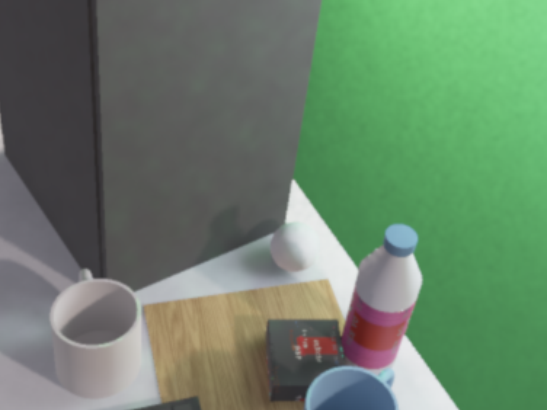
How far from the point at (x=297, y=211) is the ball near (x=294, y=246)? Use cm.
Answer: Approximately 11.7 centimetres
Depth check: which is nearer the camera, the point at (x=112, y=146) or the point at (x=240, y=247)?
Answer: The point at (x=112, y=146)
Can you estimate how far the point at (x=240, y=247) is from the point at (x=258, y=12)? Use cm.
Answer: Approximately 32.0 centimetres
